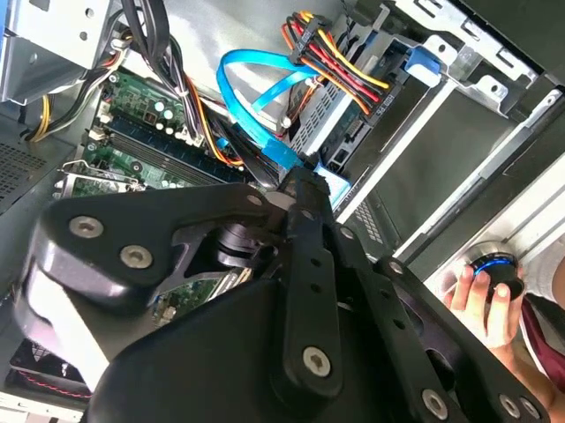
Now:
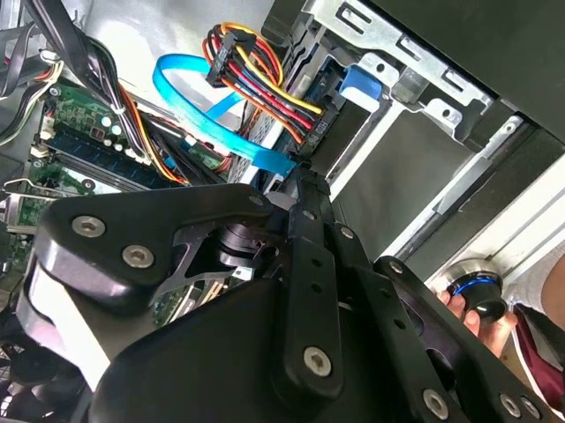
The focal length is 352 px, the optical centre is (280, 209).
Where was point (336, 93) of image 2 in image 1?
[400, 71]
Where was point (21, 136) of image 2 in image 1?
[78, 121]
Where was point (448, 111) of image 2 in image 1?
[496, 87]
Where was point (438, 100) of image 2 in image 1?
[488, 76]
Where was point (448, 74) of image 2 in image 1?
[502, 52]
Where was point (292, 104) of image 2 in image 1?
[362, 80]
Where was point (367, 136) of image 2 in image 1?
[424, 109]
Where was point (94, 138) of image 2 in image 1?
[146, 122]
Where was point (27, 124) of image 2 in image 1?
[85, 110]
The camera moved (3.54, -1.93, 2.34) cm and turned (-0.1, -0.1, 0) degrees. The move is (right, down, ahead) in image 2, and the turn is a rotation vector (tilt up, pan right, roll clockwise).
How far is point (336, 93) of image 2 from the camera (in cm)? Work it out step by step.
Same point in image 1: (400, 71)
Lens distortion: small
Without the rotation = (400, 71) rotated by (0.1, 0.1, 0) degrees = (401, 70)
Parallax in x = 401 − 336 = 65 px
Pixels from centre = 401 − 280 = 121 px
Depth = (focal length × move right − pixels from centre × move ahead) / parallax = (352 × 3.54 − 121 × 2.34) / 65 = (1246.08 − 283.14) / 65 = 962.94 / 65 = 14.8 cm
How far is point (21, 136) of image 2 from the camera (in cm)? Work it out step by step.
Same point in image 1: (78, 121)
Lens distortion: small
Without the rotation = (78, 121) rotated by (0.1, 0.1, 0) degrees = (79, 120)
Parallax in x = 79 − 21 = 58 px
Pixels from centre = 79 − 280 = -201 px
Depth = (focal length × move right − pixels from centre × move ahead) / parallax = (352 × 3.54 − (-201) × 2.34) / 58 = (1246.08 − (-470.34)) / 58 = 1716.42 / 58 = 29.6 cm
